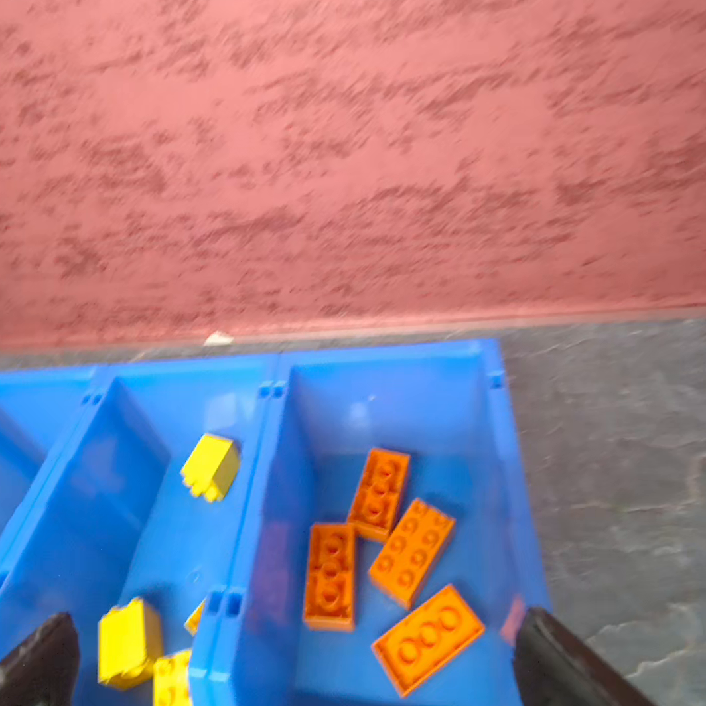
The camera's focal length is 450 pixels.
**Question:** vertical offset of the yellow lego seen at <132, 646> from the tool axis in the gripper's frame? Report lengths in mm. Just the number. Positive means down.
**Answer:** +201

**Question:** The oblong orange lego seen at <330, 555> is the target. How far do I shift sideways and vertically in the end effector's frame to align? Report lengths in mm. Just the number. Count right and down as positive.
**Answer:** [+32, +165]

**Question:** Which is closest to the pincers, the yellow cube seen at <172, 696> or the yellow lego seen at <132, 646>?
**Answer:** yellow cube

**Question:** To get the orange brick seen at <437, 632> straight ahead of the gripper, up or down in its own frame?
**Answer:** down

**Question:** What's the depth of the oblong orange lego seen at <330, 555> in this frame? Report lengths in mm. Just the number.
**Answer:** 328

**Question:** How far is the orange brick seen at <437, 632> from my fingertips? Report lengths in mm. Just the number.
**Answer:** 235

